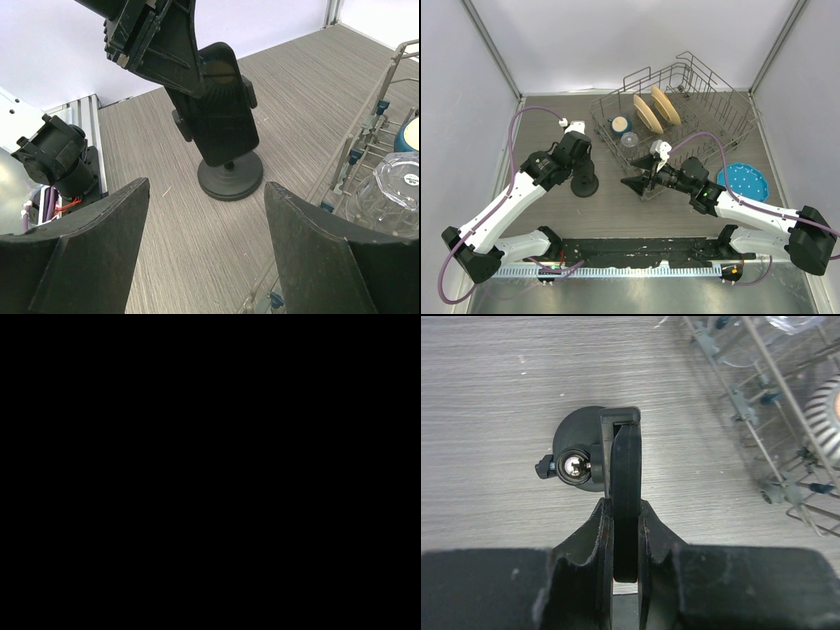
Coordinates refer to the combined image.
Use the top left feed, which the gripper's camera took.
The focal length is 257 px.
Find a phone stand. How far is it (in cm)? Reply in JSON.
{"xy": [230, 179], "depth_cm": 41.6}
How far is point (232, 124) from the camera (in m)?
0.303
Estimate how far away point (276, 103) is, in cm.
54.1
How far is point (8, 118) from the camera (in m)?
0.334
